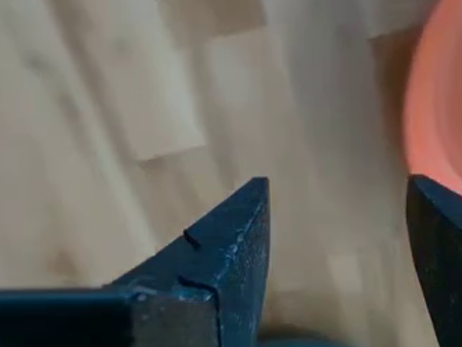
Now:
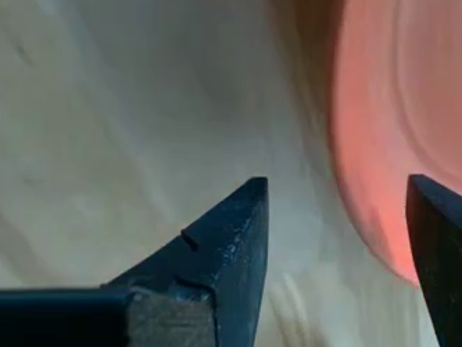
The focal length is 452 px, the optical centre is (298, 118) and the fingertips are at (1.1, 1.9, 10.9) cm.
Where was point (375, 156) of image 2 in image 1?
[428, 159]
